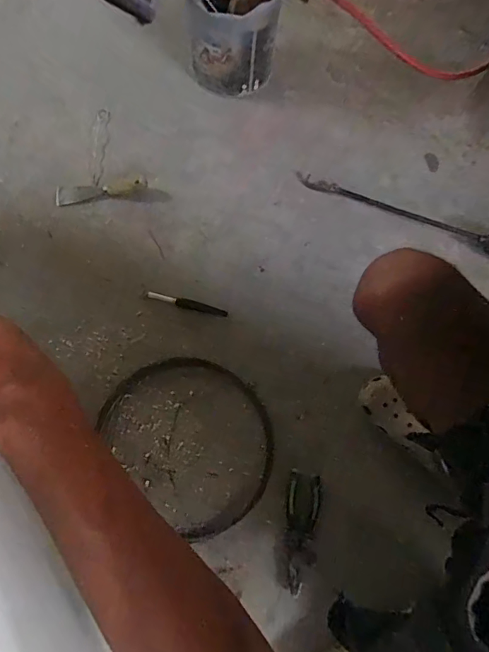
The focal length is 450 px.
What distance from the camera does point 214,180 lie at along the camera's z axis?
925mm

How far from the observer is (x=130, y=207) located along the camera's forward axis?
88.8cm

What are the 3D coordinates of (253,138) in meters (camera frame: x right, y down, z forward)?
(0.018, -0.395, 0.948)

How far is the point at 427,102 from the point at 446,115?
0.048 m

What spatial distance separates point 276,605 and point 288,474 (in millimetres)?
186

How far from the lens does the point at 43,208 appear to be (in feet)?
2.872

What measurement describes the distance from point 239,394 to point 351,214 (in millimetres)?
423

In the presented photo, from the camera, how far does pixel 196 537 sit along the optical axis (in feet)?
2.239

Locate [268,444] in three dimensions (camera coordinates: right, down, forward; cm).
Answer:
(3.9, 19.7, 73.6)

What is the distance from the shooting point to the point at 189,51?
93.7cm

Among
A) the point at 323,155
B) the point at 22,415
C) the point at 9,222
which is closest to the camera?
the point at 22,415

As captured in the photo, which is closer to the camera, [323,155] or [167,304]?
[167,304]

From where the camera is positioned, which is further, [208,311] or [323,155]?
[323,155]

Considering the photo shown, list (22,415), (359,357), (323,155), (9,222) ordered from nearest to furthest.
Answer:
1. (22,415)
2. (359,357)
3. (9,222)
4. (323,155)

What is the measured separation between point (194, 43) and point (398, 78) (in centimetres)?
44.2

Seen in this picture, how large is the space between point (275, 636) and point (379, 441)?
1.051 feet

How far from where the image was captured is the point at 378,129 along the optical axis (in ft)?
3.173

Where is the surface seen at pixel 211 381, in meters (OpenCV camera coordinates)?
(-0.057, 0.097, 0.769)

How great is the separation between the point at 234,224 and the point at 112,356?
35.4 centimetres

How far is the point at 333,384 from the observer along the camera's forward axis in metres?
0.770

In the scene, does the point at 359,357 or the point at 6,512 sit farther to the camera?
the point at 359,357

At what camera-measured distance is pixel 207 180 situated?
92.4 centimetres

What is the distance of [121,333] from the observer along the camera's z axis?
0.795 metres
